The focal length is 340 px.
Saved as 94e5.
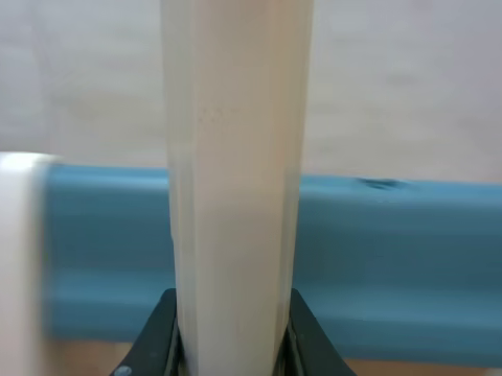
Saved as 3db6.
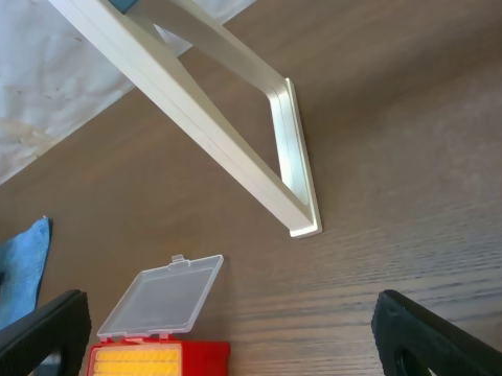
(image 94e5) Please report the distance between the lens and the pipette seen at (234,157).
approx. 63 mm
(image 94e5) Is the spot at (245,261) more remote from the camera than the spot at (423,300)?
no
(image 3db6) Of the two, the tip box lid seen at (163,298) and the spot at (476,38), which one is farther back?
the tip box lid seen at (163,298)
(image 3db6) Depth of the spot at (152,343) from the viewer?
approx. 274 mm
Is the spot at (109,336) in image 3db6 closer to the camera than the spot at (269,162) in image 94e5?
no
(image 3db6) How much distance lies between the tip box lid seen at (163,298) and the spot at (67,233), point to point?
approx. 296 mm
